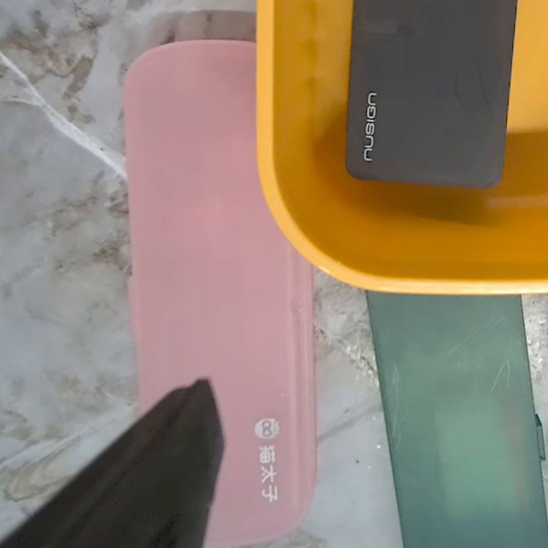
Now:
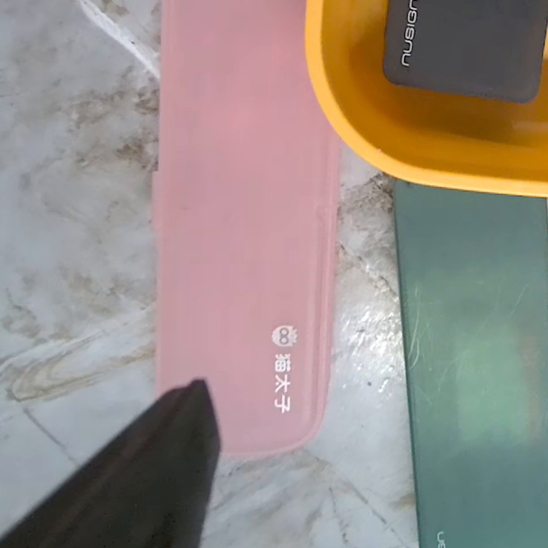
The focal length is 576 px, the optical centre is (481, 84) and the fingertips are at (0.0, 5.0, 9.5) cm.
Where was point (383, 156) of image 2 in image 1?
[344, 263]
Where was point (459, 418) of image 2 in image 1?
[446, 496]
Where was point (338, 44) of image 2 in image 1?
[299, 142]
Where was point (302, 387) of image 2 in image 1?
[288, 476]
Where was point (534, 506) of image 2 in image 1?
out of view
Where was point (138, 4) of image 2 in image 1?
[104, 111]
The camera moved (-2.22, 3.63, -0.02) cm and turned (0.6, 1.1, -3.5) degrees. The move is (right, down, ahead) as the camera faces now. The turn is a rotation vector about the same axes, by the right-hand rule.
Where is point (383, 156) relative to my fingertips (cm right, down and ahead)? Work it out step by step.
Same point in image 1: (344, 263)
Lens distortion: small
With the camera's turn undone = (344, 263) rotated by (-0.6, -1.1, 3.5) degrees = (321, 261)
Parallax in y = 261 - 156 = 105 px
Pixels from centre = 261 - 84 = 177 px
Depth = (focal length * move down - pixels from centre * move ahead) / parallax = (576 * 3.63 - 177 * (-0.02)) / 105 = (2090.88 - (-3.54)) / 105 = 2094.42 / 105 = 19.9 cm
Right of the camera ≈ -3.4 cm
Down from the camera ≈ 2.3 cm
Offset = (right, down, depth) - fingertips = (-3.4, 2.3, 19.9) - (0.0, 5.0, 9.5) = (-3.4, -2.7, 10.4) cm
Would closing now pinch that exact spot? no
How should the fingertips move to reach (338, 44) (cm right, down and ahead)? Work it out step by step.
Same point in image 1: (299, 142)
Lens distortion: small
With the camera's turn undone = (299, 142) rotated by (-0.6, -1.1, 3.5) degrees = (283, 137)
Parallax in y = 137 - 44 = 93 px
Pixels from centre = 137 - 84 = 53 px
Depth = (focal length * move down - pixels from centre * move ahead) / parallax = (576 * 3.63 - 53 * (-0.02)) / 93 = (2090.88 - (-1.06)) / 93 = 2091.94 / 93 = 22.5 cm
Right of the camera ≈ -5.6 cm
Down from the camera ≈ -1.4 cm
Offset = (right, down, depth) - fingertips = (-5.6, -1.4, 22.5) - (0.0, 5.0, 9.5) = (-5.6, -6.4, 13.0) cm
Would closing now pinch that exact spot? no
